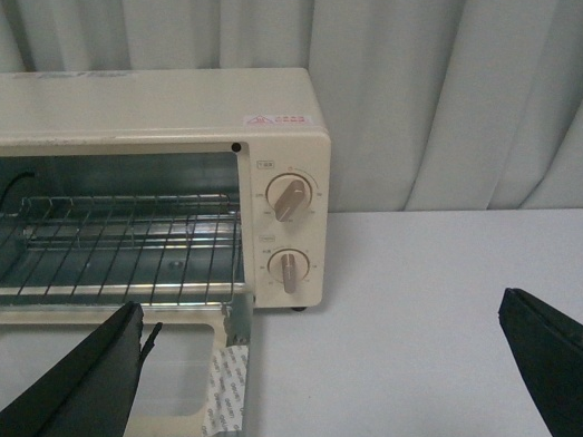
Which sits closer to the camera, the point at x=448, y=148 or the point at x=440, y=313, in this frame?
the point at x=440, y=313
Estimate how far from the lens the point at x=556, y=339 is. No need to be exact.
Roughly 3 inches from the viewpoint.
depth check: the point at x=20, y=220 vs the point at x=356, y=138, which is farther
The point at x=356, y=138 is farther.
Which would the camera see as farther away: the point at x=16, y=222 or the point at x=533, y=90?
The point at x=533, y=90 is deeper.
